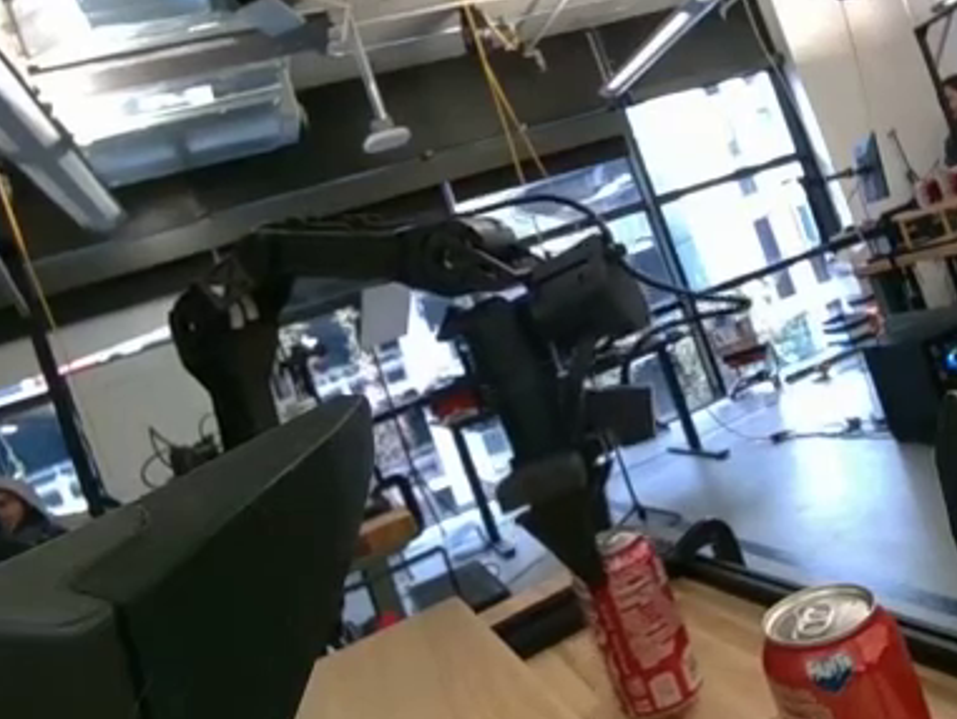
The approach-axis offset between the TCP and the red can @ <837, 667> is 0.184 m.
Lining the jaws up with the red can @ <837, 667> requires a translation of 0.097 m right and 0.219 m down.
